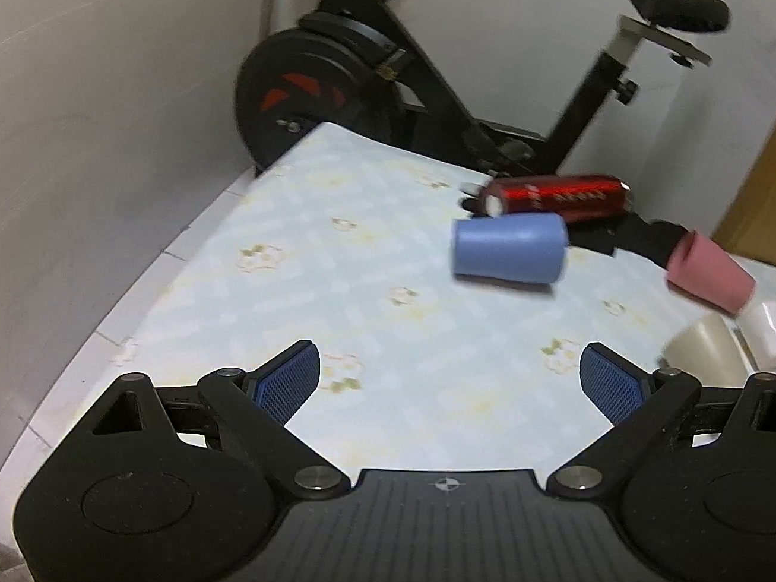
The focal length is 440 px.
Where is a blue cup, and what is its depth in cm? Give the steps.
Pixel: (520, 246)
Edge pixels: (452, 246), (565, 249)
Span in pixels = sqrt((565 - 452)^2 + (249 - 246)^2) = 113 px
Real span ≈ 10.6 cm
Distance from the camera = focal length * real span / span in pixels = 440 * 10.6 / 113 = 41.3 cm
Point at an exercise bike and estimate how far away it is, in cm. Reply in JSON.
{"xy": [339, 66], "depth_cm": 87.8}
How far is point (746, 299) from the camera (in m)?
0.44
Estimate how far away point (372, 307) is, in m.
0.39
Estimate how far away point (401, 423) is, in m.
0.31
